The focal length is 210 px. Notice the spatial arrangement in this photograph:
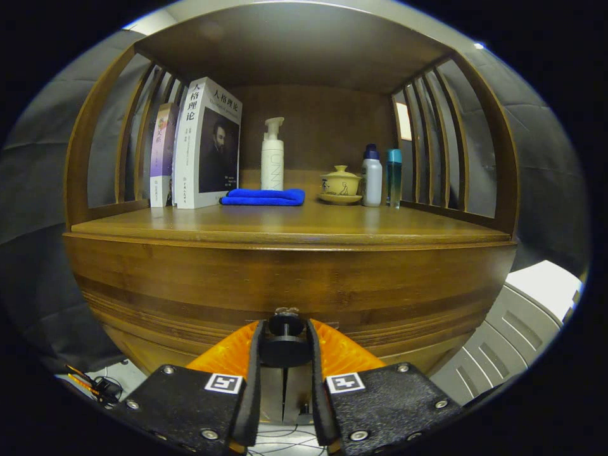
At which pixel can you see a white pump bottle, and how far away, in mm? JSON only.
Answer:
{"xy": [272, 158], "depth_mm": 359}

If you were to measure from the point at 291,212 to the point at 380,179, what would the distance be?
8.24 inches

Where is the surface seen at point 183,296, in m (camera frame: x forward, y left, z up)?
(0.137, 0.095, -0.062)

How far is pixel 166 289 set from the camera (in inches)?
5.32

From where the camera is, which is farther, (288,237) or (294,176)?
(294,176)

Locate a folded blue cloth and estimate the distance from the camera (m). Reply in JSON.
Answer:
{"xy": [263, 197], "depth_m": 0.330}

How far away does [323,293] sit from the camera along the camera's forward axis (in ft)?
0.47

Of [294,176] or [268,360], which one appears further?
[294,176]

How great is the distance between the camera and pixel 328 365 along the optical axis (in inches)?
2.95

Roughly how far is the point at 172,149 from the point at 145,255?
27.4 centimetres

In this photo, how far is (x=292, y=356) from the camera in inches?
4.06

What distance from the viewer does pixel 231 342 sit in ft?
0.32

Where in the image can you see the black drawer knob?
(285, 335)

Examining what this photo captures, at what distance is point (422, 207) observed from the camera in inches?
14.31

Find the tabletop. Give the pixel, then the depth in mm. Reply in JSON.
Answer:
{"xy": [279, 228], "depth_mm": 157}

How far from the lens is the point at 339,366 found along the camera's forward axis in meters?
0.07

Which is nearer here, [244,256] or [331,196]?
[244,256]

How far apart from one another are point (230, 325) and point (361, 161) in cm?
47.5

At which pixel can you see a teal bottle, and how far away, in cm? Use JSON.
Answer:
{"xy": [393, 177], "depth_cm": 39.4}

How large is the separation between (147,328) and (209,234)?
13.7 cm

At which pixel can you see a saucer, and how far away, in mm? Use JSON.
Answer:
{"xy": [340, 200], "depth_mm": 364}

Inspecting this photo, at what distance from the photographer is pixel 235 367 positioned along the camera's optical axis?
71 mm

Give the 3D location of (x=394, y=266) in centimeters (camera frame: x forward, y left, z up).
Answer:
(14.4, -6.9, -3.3)
